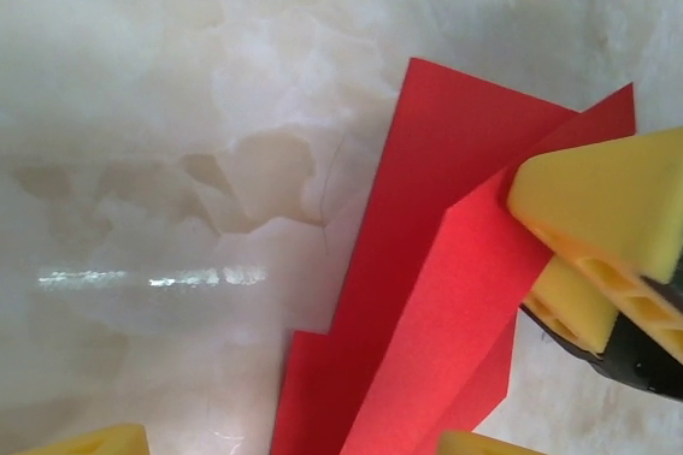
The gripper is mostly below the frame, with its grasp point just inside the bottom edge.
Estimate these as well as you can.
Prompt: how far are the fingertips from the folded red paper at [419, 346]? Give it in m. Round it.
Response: The separation between the fingertips and the folded red paper at [419, 346] measures 0.05 m.

